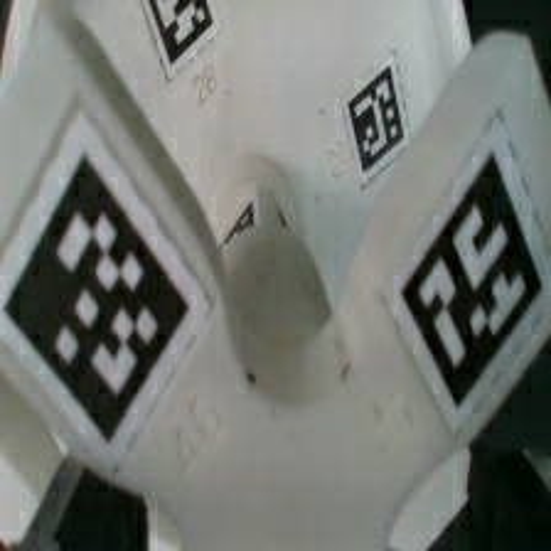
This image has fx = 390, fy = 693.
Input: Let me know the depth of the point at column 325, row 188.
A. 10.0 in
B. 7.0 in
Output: B
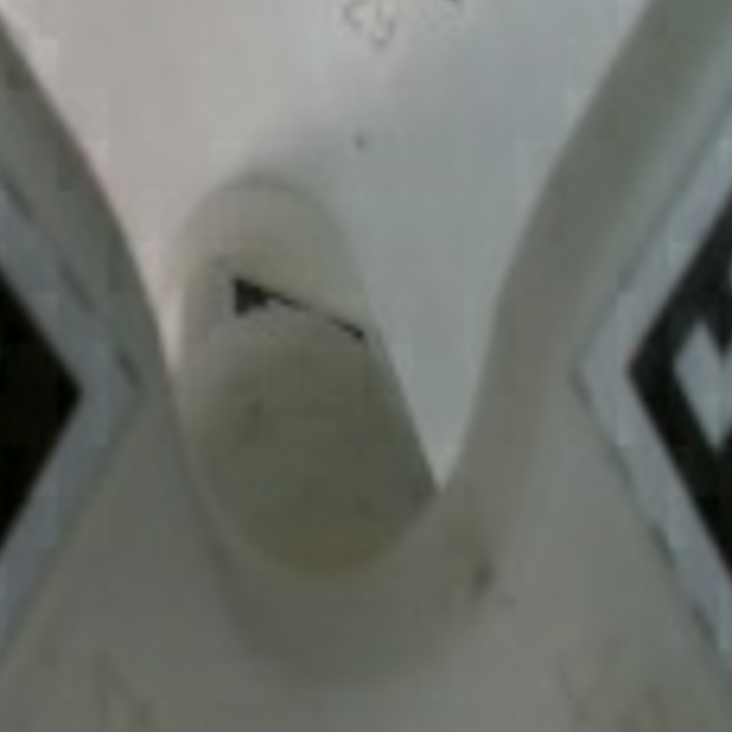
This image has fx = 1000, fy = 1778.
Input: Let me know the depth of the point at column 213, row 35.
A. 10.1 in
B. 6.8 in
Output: B
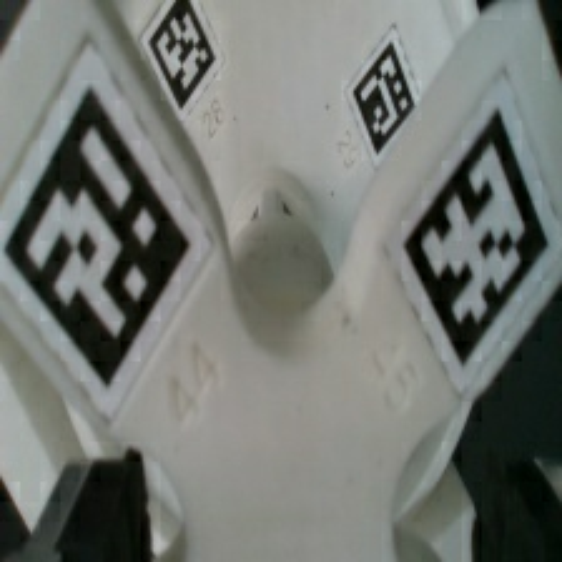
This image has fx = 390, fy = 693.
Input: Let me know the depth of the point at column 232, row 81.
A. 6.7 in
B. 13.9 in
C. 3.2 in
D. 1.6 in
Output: A
